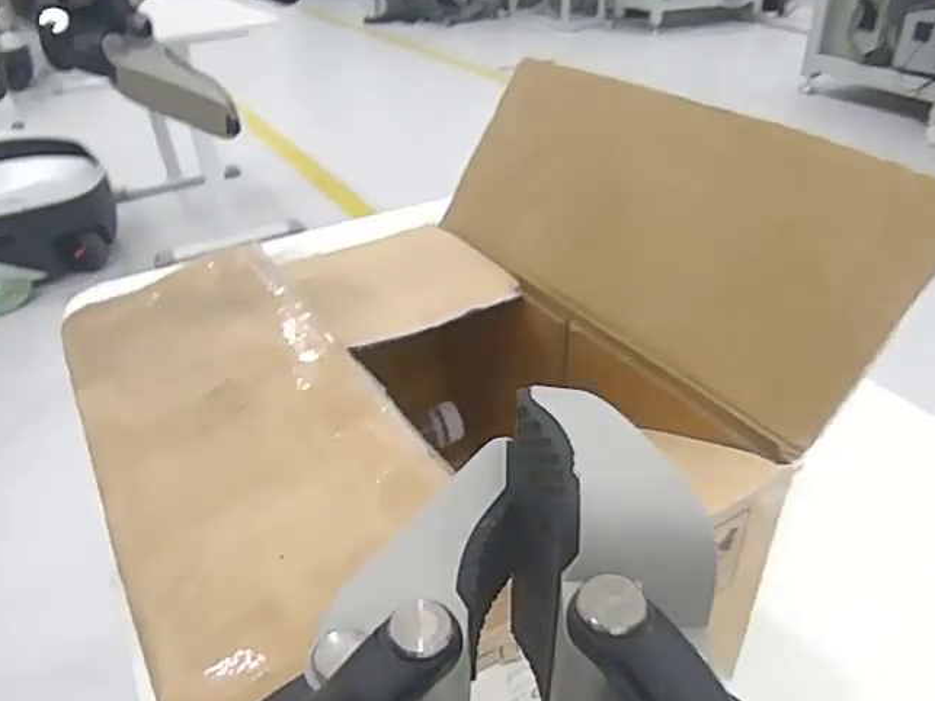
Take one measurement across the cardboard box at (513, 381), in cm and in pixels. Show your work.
True span ≈ 33.7 cm
Endpoints: (89, 443), (893, 327)
Span in the image = √((893 - 89)² + (443 - 327)²) = 812 px
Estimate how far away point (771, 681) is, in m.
0.382
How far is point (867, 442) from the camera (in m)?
0.528
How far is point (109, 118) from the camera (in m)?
3.207
